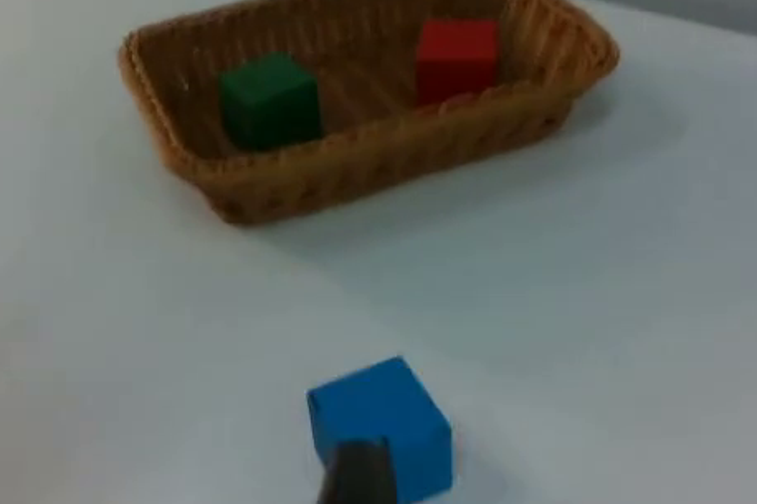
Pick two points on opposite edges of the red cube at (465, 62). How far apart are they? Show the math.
Actual size ≈ 4.9 cm
Edge pixels: (417, 62), (496, 62)
Size in the image = 496 − 417 = 79 px
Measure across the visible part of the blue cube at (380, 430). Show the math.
Actual size ≈ 6.3 cm
Edge pixels: (357, 372), (409, 503)
Size in the image = √((409 − 357)² + (503 − 372)²) = 141 px
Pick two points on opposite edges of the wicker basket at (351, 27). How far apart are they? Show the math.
Actual size ≈ 29.0 cm
Edge pixels: (155, 139), (594, 21)
Size in the image = √((594 − 155)² + (139 − 21)²) = 455 px
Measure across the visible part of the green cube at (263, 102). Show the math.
Actual size ≈ 6.3 cm
Edge pixels: (223, 111), (318, 92)
Size in the image = √((318 − 223)² + (111 − 92)²) = 97 px
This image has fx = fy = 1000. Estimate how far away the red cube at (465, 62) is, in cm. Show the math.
Distance = focal length × actual size ÷ size in the image = 1000 × 4.9 ÷ 79 = 62.0 cm
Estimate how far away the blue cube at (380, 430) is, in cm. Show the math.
Distance = focal length × actual size ÷ size in the image = 1000 × 6.3 ÷ 141 = 44.7 cm
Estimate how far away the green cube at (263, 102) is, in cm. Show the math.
Distance = focal length × actual size ÷ size in the image = 1000 × 6.3 ÷ 97 = 64.9 cm
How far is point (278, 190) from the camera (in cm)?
59.6
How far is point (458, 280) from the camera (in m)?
0.57
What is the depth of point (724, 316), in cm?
53.4
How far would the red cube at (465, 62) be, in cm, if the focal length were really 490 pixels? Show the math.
Distance = focal length × actual size ÷ size in the image = 490 × 4.9 ÷ 79 = 30.4 cm
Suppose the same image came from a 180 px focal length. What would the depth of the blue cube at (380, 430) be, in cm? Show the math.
Distance = focal length × actual size ÷ size in the image = 180 × 6.3 ÷ 141 = 8.0 cm
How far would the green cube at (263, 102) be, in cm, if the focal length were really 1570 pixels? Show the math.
Distance = focal length × actual size ÷ size in the image = 1570 × 6.3 ÷ 97 = 102.0 cm
